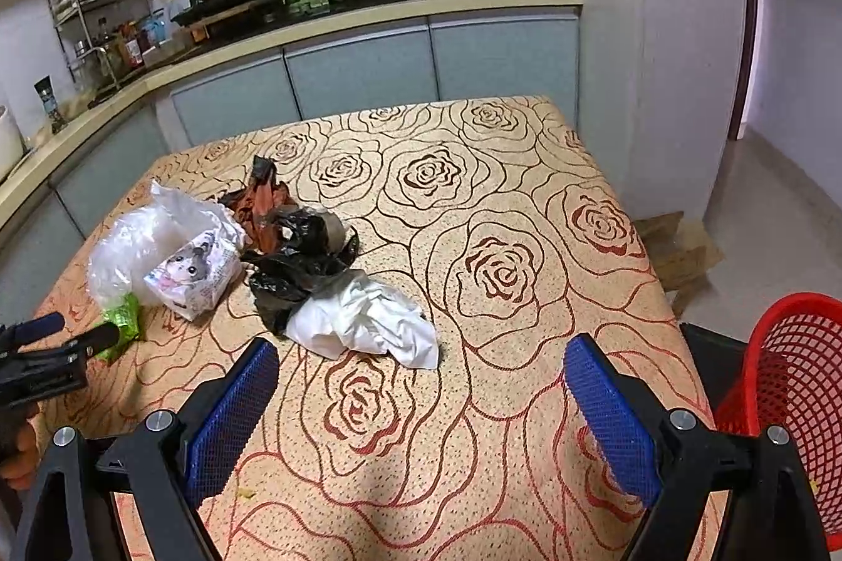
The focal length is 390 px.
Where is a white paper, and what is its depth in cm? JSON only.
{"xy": [363, 316], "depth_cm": 20.7}
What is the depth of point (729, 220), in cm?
115.5
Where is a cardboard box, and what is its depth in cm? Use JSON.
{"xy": [682, 253], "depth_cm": 78.6}
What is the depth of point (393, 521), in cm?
14.6
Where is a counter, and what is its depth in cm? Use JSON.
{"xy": [363, 15], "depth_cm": 78.5}
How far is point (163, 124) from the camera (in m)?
0.900
